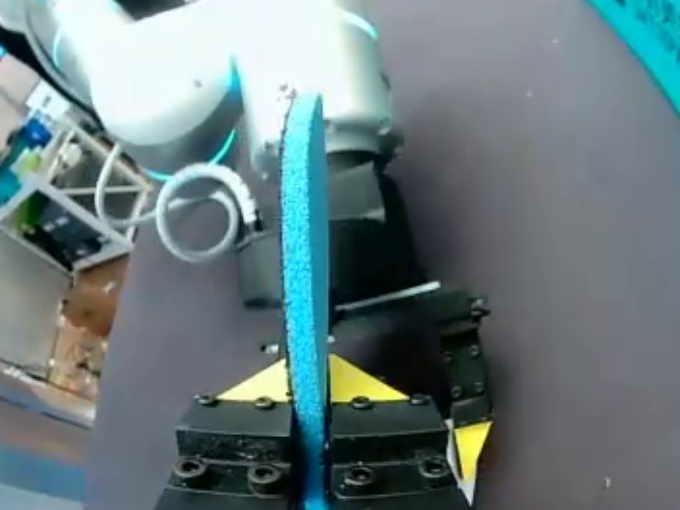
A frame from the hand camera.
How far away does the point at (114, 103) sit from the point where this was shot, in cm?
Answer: 23.3 centimeters
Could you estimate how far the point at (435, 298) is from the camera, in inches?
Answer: 8.0 inches
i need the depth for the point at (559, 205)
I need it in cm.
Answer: 26.2 centimeters
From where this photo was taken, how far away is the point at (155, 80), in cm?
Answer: 23.2 centimeters
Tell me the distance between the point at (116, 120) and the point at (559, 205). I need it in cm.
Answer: 31.6 centimeters
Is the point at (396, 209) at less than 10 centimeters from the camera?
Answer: no
